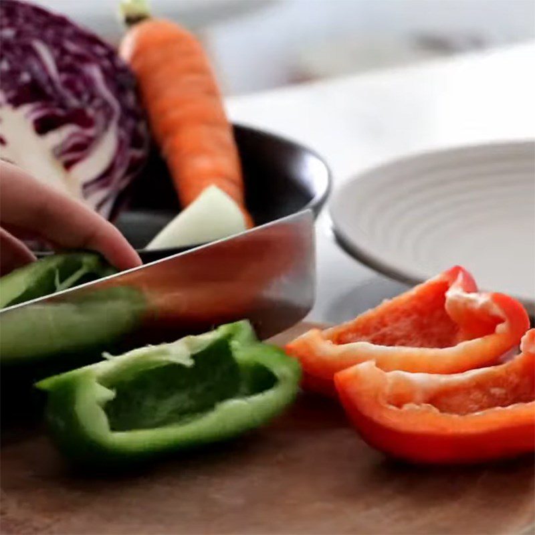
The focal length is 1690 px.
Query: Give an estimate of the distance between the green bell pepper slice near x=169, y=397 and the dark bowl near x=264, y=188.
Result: Roughly 25.9 cm in a straight line.
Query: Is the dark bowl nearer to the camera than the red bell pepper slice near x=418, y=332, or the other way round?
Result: The red bell pepper slice is in front.
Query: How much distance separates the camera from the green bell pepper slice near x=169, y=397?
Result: The depth is 60.3 cm.
